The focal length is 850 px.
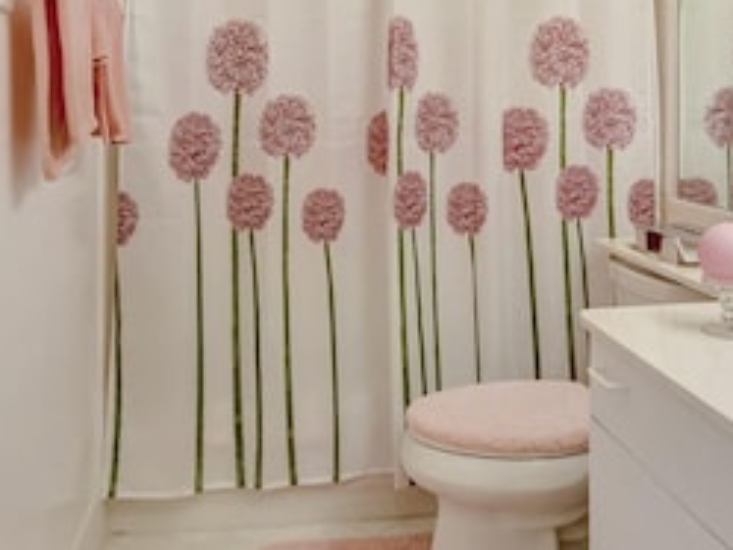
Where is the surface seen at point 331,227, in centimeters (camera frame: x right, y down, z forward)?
(-9, -14, 229)

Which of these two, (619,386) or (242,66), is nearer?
(619,386)

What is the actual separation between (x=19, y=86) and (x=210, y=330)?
40.3 inches

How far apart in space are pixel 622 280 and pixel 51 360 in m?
1.36

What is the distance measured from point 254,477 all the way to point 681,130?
1468 millimetres

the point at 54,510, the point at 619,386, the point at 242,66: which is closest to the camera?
the point at 619,386

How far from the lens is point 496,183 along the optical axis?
7.44ft

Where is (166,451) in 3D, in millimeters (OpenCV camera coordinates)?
(-527, 447, 2336)

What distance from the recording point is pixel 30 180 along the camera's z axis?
1505 mm

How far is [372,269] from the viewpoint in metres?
2.33

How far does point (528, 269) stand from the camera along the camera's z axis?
234 centimetres

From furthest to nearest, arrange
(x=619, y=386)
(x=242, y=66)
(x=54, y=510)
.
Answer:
(x=242, y=66), (x=54, y=510), (x=619, y=386)

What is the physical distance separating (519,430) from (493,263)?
21.9 inches

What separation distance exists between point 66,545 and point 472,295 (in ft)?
3.73

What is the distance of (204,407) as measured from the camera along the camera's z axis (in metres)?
2.34

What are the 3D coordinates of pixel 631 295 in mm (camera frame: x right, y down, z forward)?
(658, 40, 2140)

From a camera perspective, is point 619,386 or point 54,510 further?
point 54,510

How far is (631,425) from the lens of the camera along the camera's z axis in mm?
1386

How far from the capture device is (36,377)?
5.37 feet

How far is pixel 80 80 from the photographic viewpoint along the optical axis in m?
1.41

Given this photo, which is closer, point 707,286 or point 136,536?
point 707,286

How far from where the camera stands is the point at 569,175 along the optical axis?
89.9 inches

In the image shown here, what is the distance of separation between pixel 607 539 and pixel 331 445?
1011mm
